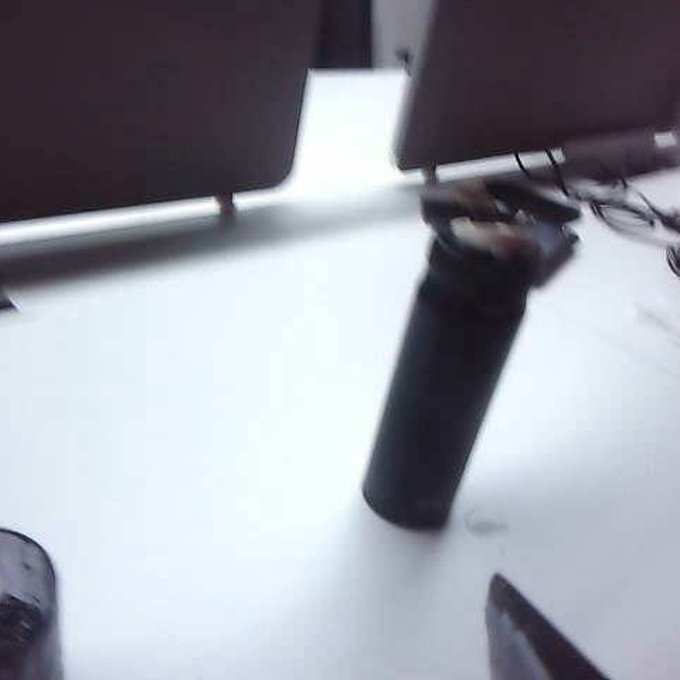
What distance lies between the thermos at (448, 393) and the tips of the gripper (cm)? 30.4
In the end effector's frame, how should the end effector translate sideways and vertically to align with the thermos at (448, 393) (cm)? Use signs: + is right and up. (9.8, -13.2)
